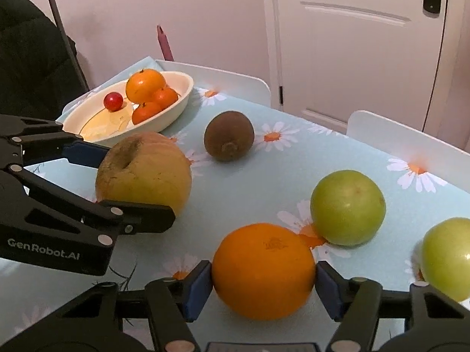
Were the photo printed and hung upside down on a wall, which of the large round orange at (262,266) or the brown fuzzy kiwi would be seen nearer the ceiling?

The large round orange

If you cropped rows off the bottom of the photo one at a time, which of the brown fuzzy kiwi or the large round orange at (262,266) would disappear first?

The large round orange

